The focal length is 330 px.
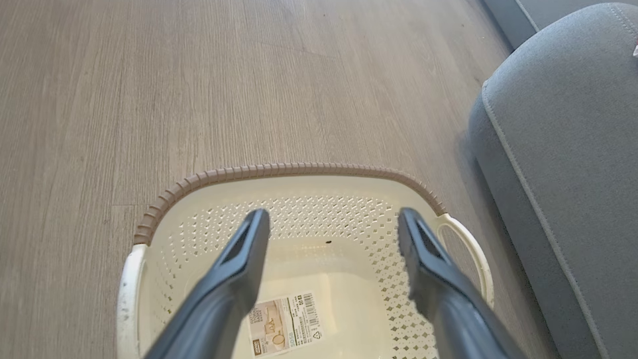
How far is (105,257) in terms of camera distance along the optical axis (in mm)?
353

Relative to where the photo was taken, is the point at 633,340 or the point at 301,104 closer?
the point at 633,340

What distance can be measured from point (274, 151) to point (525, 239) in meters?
0.421

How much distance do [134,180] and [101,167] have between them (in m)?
0.038

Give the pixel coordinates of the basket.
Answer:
[294,169]

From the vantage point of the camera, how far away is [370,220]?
15.19 inches

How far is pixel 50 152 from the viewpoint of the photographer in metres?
0.383

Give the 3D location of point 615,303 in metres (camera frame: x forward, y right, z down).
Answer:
(0.373, 0.373, 0.157)

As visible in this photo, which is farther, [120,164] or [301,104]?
[301,104]

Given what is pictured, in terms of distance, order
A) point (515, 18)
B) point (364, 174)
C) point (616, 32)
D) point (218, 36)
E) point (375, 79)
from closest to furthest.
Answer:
1. point (364, 174)
2. point (616, 32)
3. point (218, 36)
4. point (375, 79)
5. point (515, 18)

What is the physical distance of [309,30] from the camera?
2.130 ft

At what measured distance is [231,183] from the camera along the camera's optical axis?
275mm

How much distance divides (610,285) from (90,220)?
2.047 ft

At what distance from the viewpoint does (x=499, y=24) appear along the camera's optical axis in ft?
3.256

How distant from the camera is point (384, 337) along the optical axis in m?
0.394

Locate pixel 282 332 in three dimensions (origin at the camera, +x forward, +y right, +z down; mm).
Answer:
(366, -41, 171)

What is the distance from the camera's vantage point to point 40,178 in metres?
0.367

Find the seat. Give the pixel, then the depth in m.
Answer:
[617,180], 0.371 m

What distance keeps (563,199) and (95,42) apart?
695 mm
